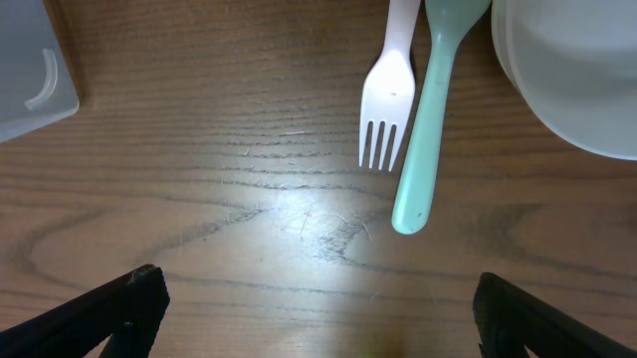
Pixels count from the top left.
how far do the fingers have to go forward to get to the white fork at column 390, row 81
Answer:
Roughly 9.0 cm ahead of the tips.
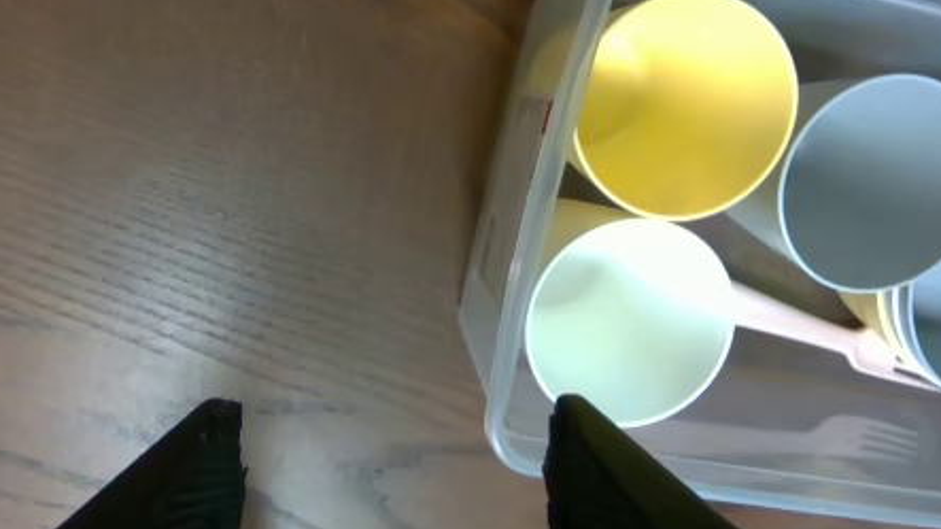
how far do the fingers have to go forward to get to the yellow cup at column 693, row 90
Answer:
Roughly 18.8 cm ahead of the tips.
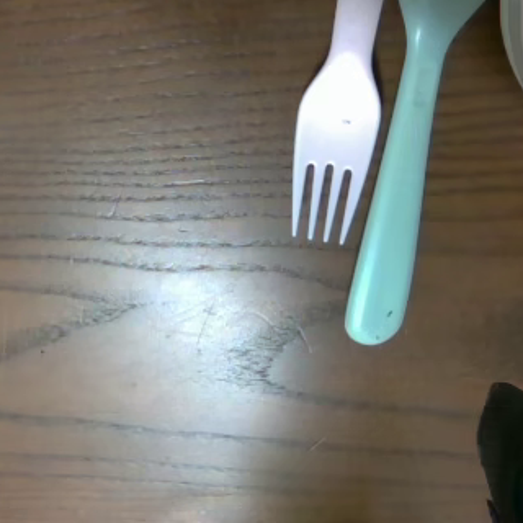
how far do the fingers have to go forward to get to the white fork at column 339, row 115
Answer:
Roughly 9.2 cm ahead of the tips.
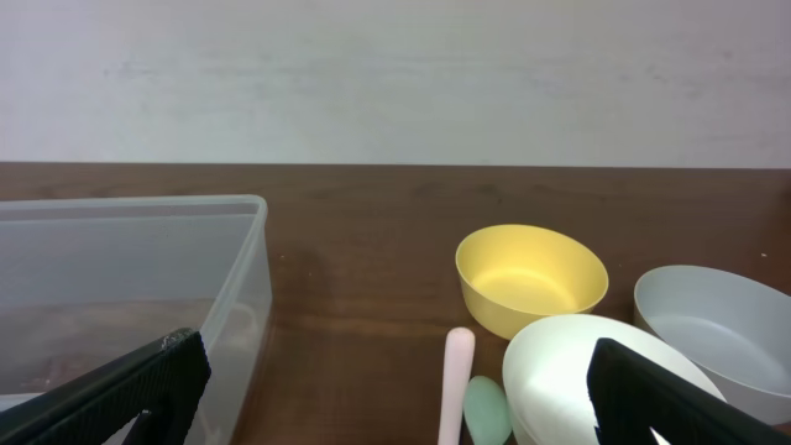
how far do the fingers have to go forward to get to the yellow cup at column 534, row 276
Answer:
Roughly 25.2 cm ahead of the tips.
